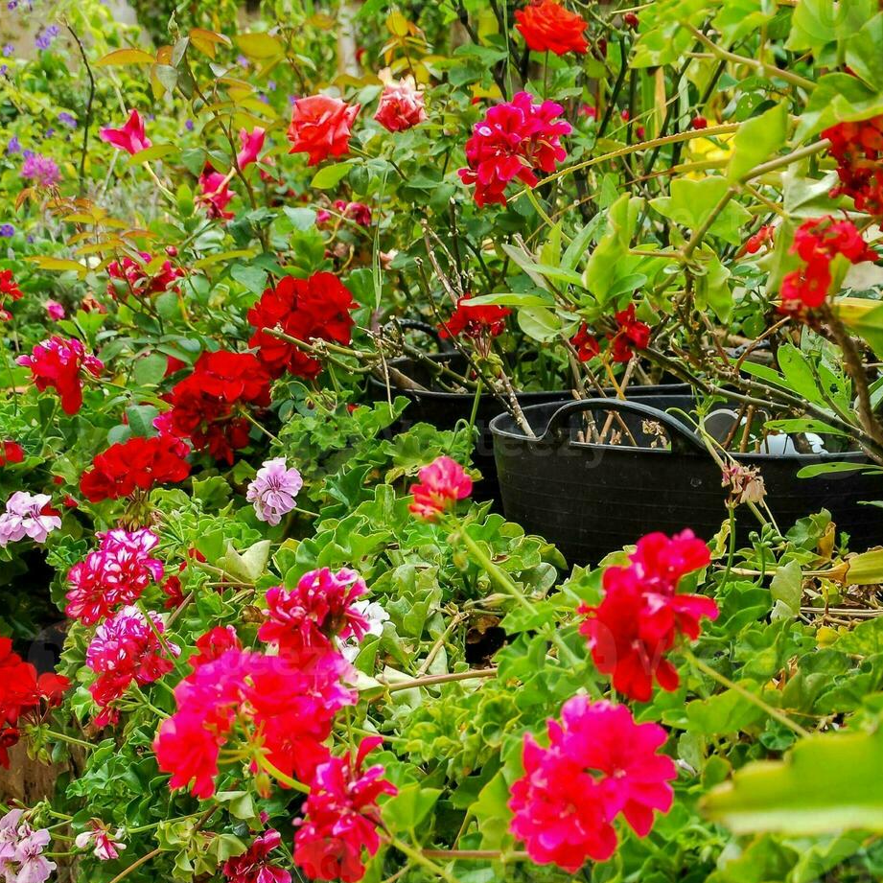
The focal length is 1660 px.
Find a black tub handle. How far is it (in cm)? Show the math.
Location: (628, 407)
Opposite edges: (553, 411), (703, 441)
Span in the image = sqrt((703 - 553)**2 + (441 - 411)**2) = 153 px
Actual span ~ 12.7 cm
Depth = focal length * actual span / span in the image = 1660 * 12.7 / 153 = 137.8 cm
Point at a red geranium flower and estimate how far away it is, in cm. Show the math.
Location: (646, 614)
Opposite edges: (616, 691), (680, 532)
Span in the image = sqrt((680 - 616)**2 + (691 - 532)**2) = 171 px
Actual span ~ 8.9 cm
Depth = focal length * actual span / span in the image = 1660 * 8.9 / 171 = 86.4 cm
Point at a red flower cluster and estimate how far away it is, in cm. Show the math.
Location: (253, 701)
Opposite edges: (153, 742), (350, 688)
Span in the image = sqrt((350 - 153)**2 + (742 - 688)**2) = 204 px
Actual span ~ 11.8 cm
Depth = focal length * actual span / span in the image = 1660 * 11.8 / 204 = 96.0 cm
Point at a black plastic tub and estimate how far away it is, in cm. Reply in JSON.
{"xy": [666, 479], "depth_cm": 143.2}
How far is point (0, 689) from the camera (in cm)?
148.8
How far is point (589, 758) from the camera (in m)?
0.828
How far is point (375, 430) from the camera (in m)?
1.723
